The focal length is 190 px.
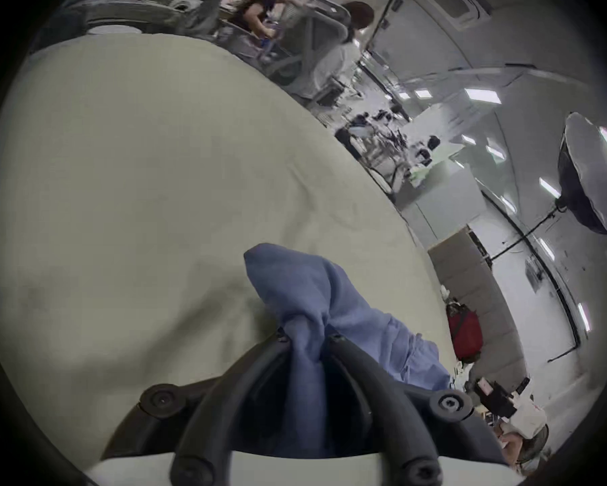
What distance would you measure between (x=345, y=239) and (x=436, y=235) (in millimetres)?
3708

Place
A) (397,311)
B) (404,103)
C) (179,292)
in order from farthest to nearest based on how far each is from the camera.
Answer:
1. (404,103)
2. (397,311)
3. (179,292)

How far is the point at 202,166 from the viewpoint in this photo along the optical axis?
0.18 m

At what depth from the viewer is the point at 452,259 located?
3.407 ft

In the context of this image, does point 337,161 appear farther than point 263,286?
Yes

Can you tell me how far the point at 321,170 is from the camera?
438 millimetres

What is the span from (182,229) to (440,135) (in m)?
6.74

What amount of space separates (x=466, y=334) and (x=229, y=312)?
103.5 cm

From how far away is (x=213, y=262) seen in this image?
0.467 ft

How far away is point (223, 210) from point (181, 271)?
77mm

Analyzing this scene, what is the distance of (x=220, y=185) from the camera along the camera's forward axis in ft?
0.61

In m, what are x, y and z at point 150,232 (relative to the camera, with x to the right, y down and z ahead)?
(-0.114, -0.008, 0.114)

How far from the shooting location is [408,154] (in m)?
2.52

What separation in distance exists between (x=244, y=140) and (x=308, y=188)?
140 millimetres

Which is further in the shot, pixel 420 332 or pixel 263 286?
pixel 420 332

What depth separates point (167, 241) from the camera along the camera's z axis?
0.12m

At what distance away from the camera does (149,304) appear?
9.2 cm

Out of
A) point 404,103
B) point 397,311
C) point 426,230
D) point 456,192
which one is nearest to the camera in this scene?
point 397,311

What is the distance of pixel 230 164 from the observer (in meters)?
0.22

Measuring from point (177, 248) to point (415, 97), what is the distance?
802.7 centimetres

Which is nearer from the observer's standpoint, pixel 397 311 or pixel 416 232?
pixel 397 311

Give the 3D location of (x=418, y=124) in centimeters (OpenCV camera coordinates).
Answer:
(344.0, -357.7, 436.0)

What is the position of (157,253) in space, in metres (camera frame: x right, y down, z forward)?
(-0.105, 0.007, 0.111)
